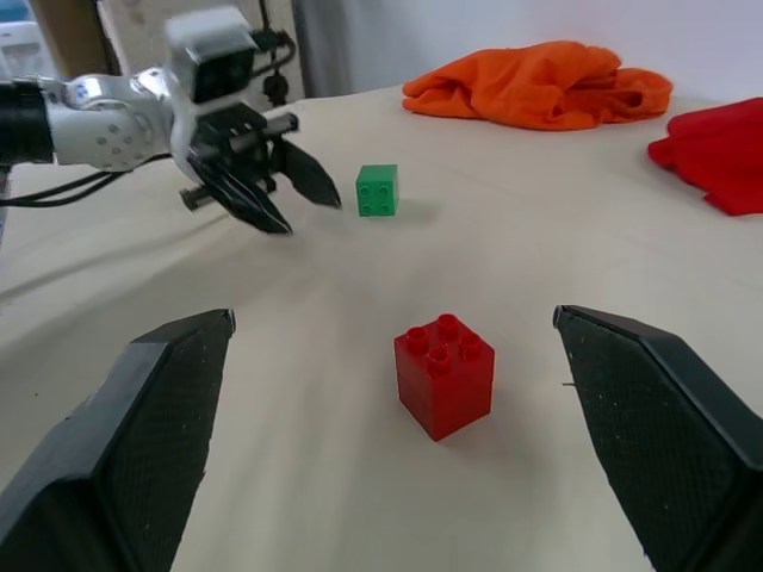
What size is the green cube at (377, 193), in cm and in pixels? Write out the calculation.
Actual span ~ 4.2 cm
Edges: (377, 166), (377, 215)
Span in the image = 215 - 166 = 49 px
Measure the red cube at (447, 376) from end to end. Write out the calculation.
Actual span ~ 4.8 cm
Edges: (421, 327), (472, 421)
Span in the image = sqrt((472 - 421)**2 + (421 - 327)**2) = 107 px
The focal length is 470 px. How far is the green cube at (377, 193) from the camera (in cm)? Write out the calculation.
Distance = focal length * actual span / span in the image = 470 * 4.2 / 49 = 40.3 cm
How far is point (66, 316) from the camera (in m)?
0.309
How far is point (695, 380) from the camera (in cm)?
6.6
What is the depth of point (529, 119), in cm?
56.4
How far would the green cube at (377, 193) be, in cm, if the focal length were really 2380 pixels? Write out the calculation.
Distance = focal length * actual span / span in the image = 2380 * 4.2 / 49 = 204.0 cm
